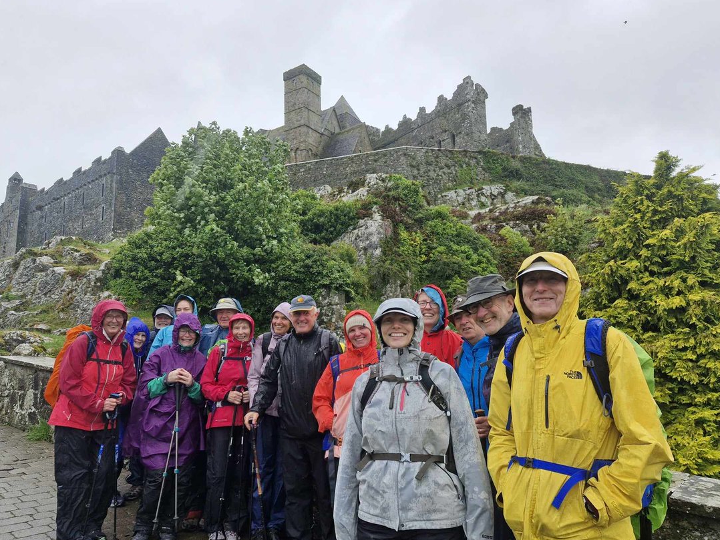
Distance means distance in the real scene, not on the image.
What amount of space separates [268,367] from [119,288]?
11822 mm

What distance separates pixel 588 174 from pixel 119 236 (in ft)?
106

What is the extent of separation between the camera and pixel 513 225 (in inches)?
859

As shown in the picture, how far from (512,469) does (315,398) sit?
211cm

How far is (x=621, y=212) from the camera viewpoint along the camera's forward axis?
7.57 meters

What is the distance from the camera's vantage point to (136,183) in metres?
33.8

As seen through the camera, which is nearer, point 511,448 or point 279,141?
point 511,448

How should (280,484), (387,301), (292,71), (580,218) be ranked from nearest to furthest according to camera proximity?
(387,301)
(280,484)
(580,218)
(292,71)

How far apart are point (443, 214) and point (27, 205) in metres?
40.7

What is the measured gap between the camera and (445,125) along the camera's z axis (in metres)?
38.1

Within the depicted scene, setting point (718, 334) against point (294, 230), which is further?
point (294, 230)

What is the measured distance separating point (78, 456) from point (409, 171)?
2382 cm

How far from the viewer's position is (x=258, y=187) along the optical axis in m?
14.6

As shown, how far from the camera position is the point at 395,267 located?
57.6ft

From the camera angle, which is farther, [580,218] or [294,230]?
[580,218]

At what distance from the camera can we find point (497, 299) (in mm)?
3424

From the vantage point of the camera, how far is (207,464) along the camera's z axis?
15.3 feet

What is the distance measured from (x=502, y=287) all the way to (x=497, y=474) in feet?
4.86

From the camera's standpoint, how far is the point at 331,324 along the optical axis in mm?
14522

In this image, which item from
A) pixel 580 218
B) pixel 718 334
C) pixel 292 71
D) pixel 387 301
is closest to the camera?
pixel 387 301

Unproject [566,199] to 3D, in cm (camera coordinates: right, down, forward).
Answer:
(1218, -418, 2785)

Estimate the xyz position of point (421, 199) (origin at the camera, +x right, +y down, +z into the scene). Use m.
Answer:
(2.80, -3.26, 21.51)

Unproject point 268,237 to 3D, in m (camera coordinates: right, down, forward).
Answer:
(-2.97, -1.04, 14.94)
